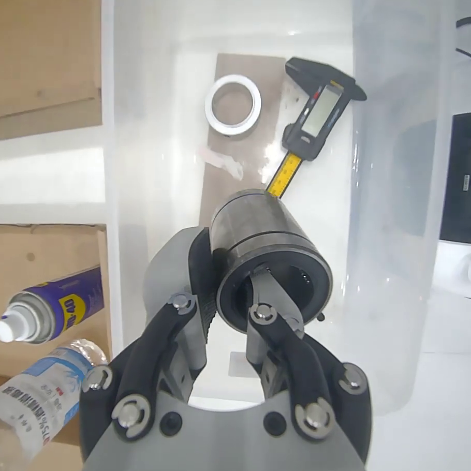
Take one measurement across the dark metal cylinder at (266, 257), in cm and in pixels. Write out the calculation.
True span ≈ 4.8 cm
Endpoints: (214, 265), (317, 251)
Span in the image = √((317 − 214)² + (265 − 251)²) = 104 px
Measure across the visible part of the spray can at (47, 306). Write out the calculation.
True span ≈ 4.2 cm
Endpoints: (40, 284), (57, 336)
Span in the image = √((57 − 40)² + (336 − 284)²) = 55 px
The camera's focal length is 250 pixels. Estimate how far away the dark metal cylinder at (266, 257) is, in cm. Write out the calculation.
Distance from the camera = focal length × true span ÷ span in the image = 250 × 4.8 ÷ 104 = 11.5 cm
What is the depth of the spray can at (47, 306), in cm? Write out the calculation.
Distance from the camera = focal length × true span ÷ span in the image = 250 × 4.2 ÷ 55 = 19.1 cm
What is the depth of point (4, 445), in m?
0.162
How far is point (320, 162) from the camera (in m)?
0.223
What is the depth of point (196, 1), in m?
0.216
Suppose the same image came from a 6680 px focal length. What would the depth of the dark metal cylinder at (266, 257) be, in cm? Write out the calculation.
Distance from the camera = focal length × true span ÷ span in the image = 6680 × 4.8 ÷ 104 = 308.3 cm
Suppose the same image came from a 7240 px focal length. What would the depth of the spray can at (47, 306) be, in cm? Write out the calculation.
Distance from the camera = focal length × true span ÷ span in the image = 7240 × 4.2 ÷ 55 = 552.9 cm
